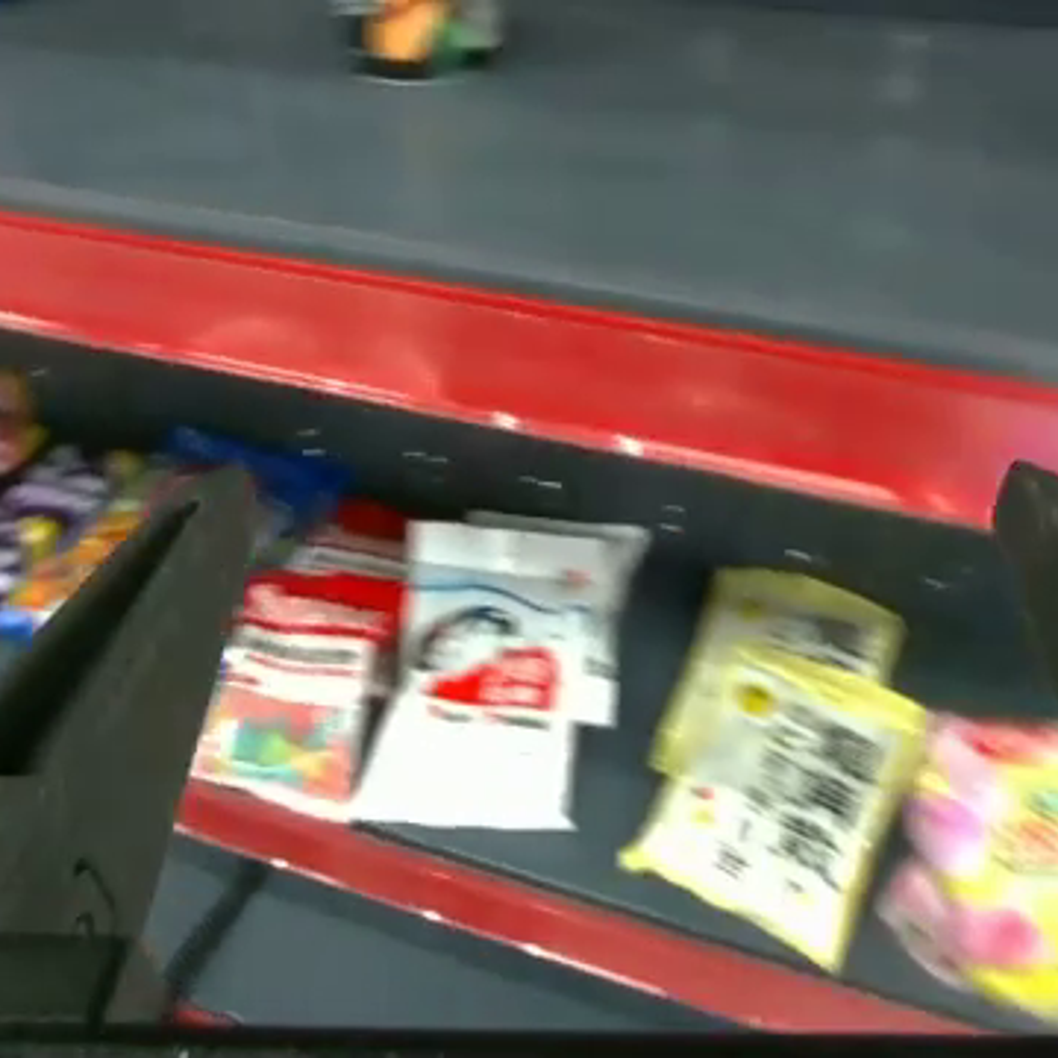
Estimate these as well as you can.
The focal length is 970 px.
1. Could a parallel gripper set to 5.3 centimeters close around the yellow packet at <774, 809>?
No.
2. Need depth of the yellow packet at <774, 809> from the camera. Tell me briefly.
Roughly 59.5 centimeters.
